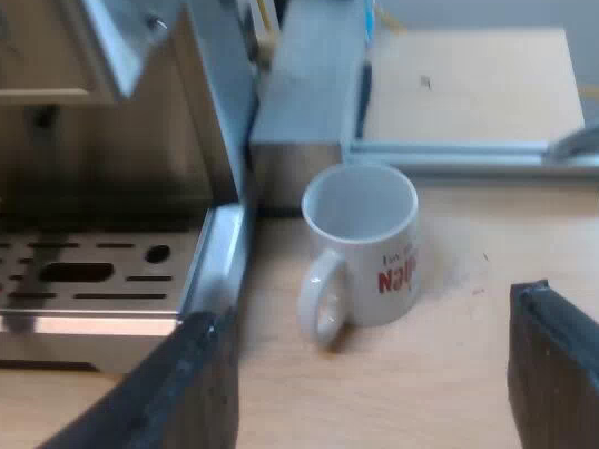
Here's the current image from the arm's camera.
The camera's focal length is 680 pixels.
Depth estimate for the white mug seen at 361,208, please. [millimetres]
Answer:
Approx. 515 mm
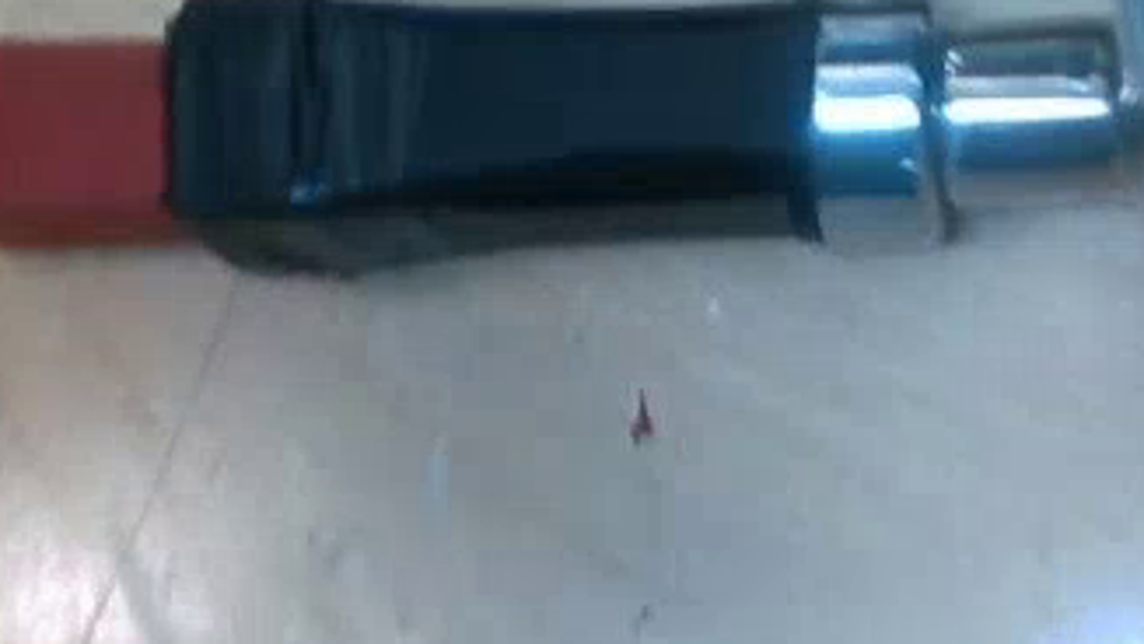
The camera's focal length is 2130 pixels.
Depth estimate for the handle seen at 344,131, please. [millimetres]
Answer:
Approx. 219 mm
